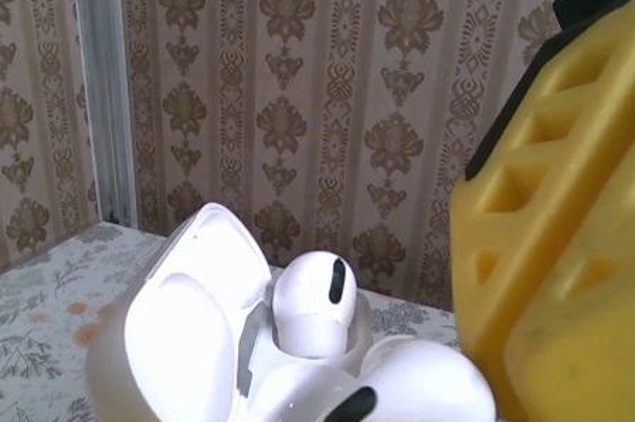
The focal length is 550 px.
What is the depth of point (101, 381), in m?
0.06
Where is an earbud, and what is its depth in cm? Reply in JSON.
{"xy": [313, 302], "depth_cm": 9.3}
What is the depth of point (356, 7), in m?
0.59
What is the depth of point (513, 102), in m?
0.10
